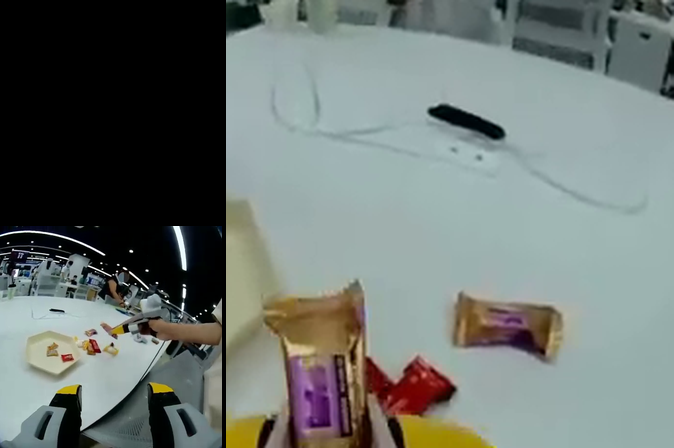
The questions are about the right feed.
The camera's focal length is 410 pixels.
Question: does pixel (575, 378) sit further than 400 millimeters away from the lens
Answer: No

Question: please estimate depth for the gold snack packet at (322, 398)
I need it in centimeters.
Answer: Around 11.5 centimeters

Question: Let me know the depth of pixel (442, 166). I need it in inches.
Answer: Around 18.9 inches

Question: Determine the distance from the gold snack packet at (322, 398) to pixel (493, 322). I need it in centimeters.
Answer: Around 19.5 centimeters

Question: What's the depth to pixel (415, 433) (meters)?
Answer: Around 0.097 meters

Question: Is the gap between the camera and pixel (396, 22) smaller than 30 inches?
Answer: No

